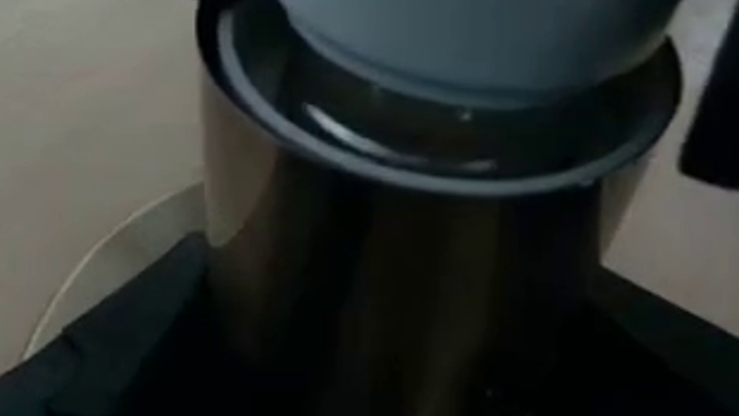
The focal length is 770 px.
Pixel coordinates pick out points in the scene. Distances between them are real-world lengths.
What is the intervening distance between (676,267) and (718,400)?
0.084m

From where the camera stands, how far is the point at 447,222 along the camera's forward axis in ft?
0.205

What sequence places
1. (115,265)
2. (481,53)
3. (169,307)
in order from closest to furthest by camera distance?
(481,53) → (169,307) → (115,265)

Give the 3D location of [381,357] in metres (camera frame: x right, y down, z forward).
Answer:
(0.001, 0.014, 0.075)

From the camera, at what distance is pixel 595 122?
6.7 centimetres

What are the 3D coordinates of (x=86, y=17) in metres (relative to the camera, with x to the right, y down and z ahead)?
(-0.072, -0.048, 0.186)

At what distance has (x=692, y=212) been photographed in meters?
0.158

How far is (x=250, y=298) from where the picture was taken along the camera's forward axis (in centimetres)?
7.8

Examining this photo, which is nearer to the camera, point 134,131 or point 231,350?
point 231,350

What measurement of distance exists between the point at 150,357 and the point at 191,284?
0.058 ft

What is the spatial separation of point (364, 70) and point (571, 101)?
1.7 cm

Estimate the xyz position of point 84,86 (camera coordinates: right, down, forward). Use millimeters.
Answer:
(-64, -27, 167)

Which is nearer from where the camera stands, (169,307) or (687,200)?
(169,307)

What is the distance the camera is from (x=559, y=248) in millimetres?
68

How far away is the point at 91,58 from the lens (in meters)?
0.174

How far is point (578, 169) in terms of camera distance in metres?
0.065

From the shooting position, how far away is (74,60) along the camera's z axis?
6.80 inches

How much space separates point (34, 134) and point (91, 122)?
12mm

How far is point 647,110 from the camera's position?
69mm

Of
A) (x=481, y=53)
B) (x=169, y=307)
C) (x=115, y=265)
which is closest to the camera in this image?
(x=481, y=53)

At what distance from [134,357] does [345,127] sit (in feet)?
0.094

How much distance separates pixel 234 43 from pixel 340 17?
14mm
